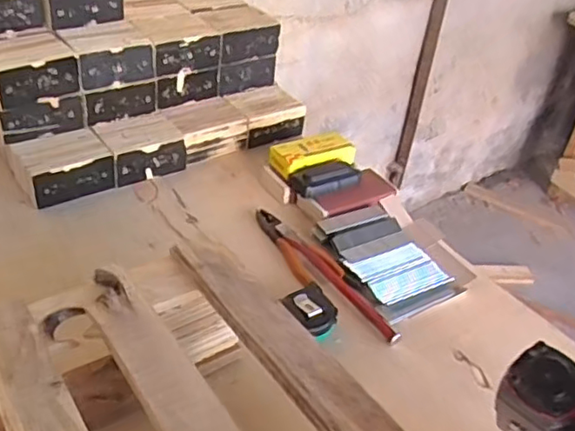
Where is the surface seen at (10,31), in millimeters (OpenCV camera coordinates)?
(-395, -263, 873)

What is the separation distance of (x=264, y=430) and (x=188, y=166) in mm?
509

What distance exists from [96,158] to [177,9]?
1.029ft

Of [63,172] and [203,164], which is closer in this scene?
[63,172]

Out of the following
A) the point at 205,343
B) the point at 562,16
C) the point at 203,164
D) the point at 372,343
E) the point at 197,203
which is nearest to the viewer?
the point at 205,343

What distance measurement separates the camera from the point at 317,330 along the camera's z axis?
711 mm

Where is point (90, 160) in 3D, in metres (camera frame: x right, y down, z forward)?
(-0.279, -0.078, 0.867)

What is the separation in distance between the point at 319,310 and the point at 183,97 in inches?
18.47

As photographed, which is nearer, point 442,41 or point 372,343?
point 372,343

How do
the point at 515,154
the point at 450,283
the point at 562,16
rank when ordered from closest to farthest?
the point at 450,283, the point at 562,16, the point at 515,154

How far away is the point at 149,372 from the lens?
0.485 metres

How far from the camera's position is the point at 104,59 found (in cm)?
88.3

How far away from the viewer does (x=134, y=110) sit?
0.960 m

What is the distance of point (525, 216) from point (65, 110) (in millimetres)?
1516

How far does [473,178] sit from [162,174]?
1.378 metres

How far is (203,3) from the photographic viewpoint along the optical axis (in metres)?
1.057

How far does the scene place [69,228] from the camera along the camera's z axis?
833 mm

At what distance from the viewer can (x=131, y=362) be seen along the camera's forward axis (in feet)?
1.617

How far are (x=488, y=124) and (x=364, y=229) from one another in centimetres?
121.0

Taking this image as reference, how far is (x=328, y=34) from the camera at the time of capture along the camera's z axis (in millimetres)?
1355

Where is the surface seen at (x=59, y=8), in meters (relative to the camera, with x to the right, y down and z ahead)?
(-0.332, -0.302, 0.892)

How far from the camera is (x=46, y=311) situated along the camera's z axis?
21.52 inches

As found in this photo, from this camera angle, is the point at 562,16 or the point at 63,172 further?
the point at 562,16
